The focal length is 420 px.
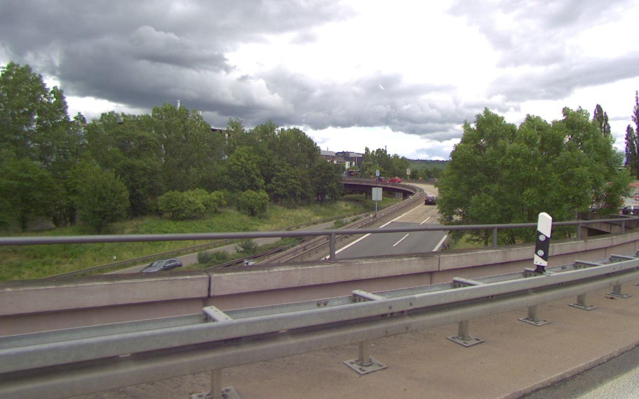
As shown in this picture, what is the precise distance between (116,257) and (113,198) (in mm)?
10167

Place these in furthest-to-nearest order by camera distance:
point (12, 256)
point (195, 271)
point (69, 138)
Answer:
point (69, 138), point (12, 256), point (195, 271)

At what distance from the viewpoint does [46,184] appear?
53.5 m

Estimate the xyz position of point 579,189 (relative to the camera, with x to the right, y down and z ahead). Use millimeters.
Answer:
(10167, -375, 16627)

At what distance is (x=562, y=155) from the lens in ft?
56.0

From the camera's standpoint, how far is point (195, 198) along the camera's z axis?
231 feet

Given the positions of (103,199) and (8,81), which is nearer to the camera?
(103,199)

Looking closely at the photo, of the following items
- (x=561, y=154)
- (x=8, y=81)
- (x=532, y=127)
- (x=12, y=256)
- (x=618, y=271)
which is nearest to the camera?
(x=618, y=271)

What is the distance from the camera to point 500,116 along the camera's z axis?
805 inches

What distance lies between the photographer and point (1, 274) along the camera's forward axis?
3622 cm

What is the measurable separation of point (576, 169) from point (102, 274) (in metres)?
38.4

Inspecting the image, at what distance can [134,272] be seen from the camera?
130 ft

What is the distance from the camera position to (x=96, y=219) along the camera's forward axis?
52694 mm

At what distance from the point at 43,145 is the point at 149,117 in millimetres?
21082

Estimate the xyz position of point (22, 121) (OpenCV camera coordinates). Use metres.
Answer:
(-38.72, -9.85, 54.58)

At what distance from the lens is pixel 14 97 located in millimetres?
52393

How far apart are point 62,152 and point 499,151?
222 feet

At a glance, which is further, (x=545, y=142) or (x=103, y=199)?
(x=103, y=199)

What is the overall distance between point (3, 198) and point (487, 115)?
50.2 m

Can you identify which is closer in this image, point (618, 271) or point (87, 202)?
point (618, 271)

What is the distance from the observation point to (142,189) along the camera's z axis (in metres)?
65.5

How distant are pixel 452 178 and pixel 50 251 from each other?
4207 cm

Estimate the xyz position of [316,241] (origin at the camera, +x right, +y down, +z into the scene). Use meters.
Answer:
(-0.28, 3.24, 34.06)
